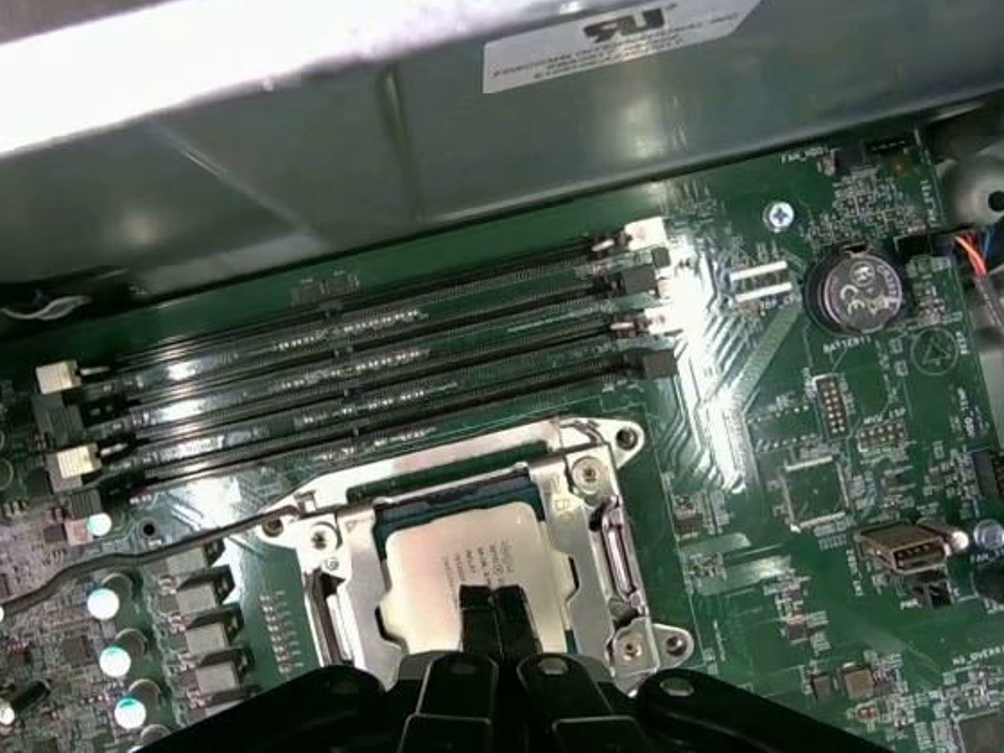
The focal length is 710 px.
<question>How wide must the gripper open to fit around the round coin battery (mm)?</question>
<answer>24 mm</answer>
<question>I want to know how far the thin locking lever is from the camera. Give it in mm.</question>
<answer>184 mm</answer>
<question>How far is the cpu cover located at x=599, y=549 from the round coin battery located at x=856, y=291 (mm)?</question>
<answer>92 mm</answer>
